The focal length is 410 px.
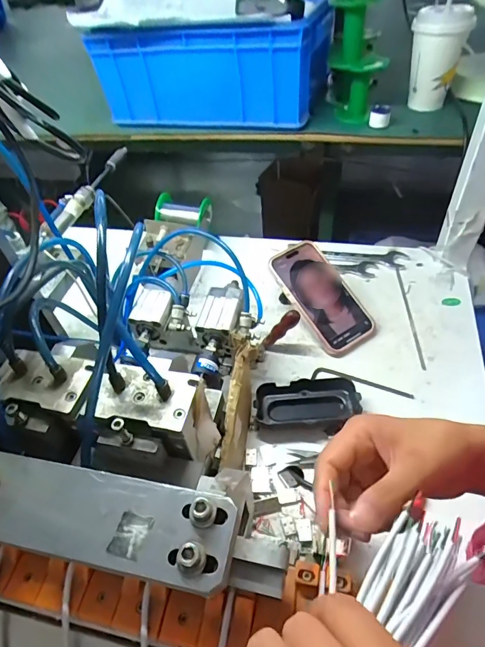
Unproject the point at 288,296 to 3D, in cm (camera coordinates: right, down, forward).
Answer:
(5.9, -3.4, 52.2)

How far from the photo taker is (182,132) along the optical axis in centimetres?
63.6

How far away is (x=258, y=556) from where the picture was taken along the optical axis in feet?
0.687

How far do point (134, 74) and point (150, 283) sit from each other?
0.367 meters

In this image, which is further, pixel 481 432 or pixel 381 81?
pixel 381 81

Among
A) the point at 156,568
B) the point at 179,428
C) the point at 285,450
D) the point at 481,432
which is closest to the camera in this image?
the point at 156,568

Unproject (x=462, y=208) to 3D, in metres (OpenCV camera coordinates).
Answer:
(0.280, -0.145, 0.521)

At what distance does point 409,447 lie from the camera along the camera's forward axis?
25.1 centimetres

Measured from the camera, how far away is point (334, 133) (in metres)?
0.593

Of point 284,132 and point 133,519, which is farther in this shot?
point 284,132

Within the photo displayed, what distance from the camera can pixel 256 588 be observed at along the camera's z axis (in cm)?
20.8

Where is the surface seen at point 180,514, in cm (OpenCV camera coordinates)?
(-2.9, 9.1, 19.0)

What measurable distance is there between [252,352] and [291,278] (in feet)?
0.559

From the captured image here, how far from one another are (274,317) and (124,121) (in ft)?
1.321

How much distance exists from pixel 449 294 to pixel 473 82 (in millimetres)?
345

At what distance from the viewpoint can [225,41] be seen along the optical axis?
1.777ft

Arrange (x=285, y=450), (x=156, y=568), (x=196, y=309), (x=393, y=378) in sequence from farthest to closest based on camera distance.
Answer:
(x=196, y=309) > (x=393, y=378) > (x=285, y=450) > (x=156, y=568)

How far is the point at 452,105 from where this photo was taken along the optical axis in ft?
2.057

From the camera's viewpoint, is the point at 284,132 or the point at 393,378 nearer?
the point at 393,378

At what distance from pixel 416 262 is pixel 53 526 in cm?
56.1

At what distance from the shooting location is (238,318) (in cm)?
42.3

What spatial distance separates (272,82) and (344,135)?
12.6 centimetres

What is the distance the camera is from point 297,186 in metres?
1.522
